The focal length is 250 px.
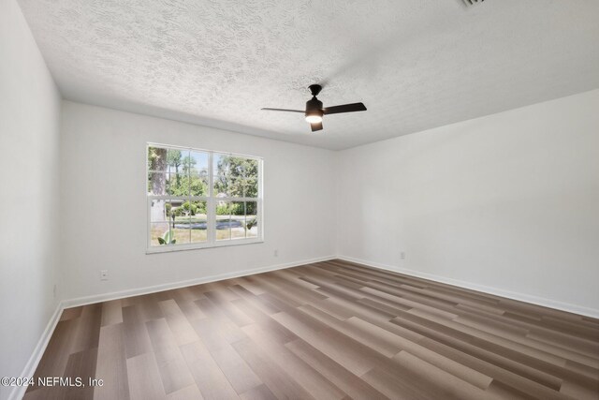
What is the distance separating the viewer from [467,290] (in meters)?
3.86

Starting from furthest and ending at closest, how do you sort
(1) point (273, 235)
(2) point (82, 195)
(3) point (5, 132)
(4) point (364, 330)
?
(1) point (273, 235) > (2) point (82, 195) > (4) point (364, 330) > (3) point (5, 132)

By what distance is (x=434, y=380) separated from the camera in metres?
1.88

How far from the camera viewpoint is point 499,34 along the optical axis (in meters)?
1.97

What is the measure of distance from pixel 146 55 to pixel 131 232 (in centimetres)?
246

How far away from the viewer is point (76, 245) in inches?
127

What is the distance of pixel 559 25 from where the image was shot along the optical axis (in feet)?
6.18

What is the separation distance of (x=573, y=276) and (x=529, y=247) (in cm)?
50

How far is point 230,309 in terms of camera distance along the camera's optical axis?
10.3 ft

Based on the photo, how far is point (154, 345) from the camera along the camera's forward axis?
2.35 metres

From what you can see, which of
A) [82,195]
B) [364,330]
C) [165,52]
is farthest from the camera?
[82,195]

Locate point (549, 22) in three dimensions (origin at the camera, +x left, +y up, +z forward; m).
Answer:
(-1.85, 1.31, 1.85)

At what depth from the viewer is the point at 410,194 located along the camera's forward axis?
4766 mm

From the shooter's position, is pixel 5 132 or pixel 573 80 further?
pixel 573 80

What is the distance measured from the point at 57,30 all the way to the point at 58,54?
434 millimetres

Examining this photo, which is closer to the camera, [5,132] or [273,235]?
[5,132]

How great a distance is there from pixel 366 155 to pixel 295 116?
2410 mm

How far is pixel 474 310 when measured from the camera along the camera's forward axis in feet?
10.3

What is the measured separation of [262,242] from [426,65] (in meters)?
3.84

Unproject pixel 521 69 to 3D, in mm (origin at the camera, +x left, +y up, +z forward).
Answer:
(-2215, 1296, 2496)

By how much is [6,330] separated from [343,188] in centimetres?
551

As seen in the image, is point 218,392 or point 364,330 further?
point 364,330

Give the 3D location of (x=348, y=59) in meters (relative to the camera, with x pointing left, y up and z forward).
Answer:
(-0.45, 1.30, 2.32)
